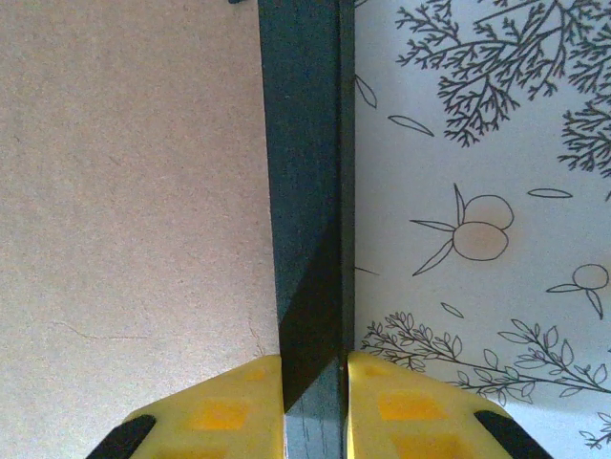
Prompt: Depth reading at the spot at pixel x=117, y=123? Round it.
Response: About 10 cm from the camera.

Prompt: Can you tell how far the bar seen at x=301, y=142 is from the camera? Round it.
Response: Close to 8 cm.

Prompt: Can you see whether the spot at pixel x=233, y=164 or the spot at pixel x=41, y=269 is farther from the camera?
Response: That would be the spot at pixel x=41, y=269.

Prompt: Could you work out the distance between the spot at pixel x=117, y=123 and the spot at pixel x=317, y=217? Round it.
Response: The distance is about 6 cm.

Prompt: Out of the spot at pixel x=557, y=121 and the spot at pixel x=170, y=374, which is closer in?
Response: Looks like the spot at pixel x=557, y=121.

